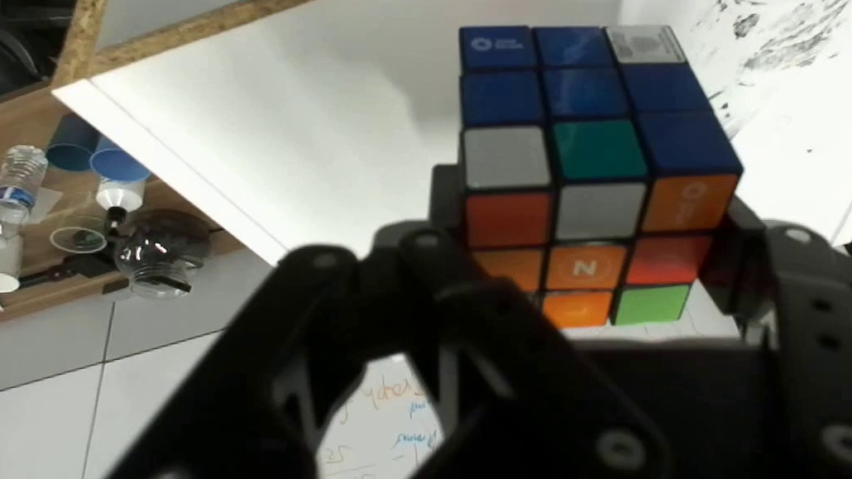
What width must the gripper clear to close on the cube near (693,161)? approximately 0.019 m
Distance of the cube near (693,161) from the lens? approximately 0.133 m
